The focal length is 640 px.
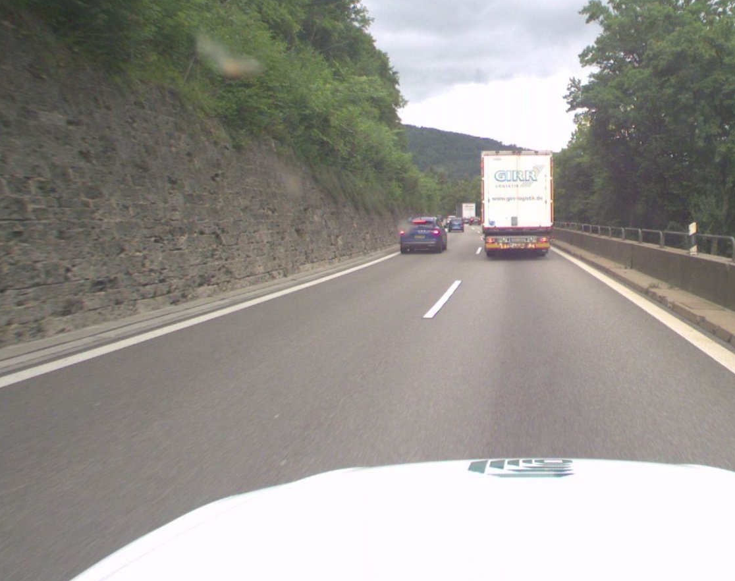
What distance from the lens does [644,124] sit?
1351 inches

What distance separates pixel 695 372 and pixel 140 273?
896 cm

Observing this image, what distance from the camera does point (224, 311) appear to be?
1184cm

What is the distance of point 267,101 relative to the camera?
18.5m

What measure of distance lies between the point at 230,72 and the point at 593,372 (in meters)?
13.8

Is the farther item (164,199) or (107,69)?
(164,199)

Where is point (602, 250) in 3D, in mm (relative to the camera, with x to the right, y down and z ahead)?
(8432, -1319, 21548)

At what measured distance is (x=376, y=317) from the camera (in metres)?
10.4

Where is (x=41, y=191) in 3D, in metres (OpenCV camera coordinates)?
(-4.27, -1.40, 9.85)

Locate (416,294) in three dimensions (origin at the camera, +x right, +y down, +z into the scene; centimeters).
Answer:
(111, 7, 1335)

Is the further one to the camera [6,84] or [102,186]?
[102,186]

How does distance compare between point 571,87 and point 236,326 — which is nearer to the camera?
point 236,326

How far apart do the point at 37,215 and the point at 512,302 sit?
727cm

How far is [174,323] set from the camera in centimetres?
1069

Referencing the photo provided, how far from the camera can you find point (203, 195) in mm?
14328

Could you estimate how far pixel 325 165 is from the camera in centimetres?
2400

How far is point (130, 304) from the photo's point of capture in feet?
36.5

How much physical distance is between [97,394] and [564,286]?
9.76 metres

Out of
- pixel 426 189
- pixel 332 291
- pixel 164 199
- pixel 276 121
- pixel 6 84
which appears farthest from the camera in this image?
pixel 426 189

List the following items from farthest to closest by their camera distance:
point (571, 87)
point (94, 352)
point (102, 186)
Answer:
point (571, 87) → point (102, 186) → point (94, 352)

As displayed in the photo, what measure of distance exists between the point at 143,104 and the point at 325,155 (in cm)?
1236

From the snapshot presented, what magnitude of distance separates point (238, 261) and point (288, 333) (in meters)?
6.35

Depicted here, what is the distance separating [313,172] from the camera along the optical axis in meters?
22.5
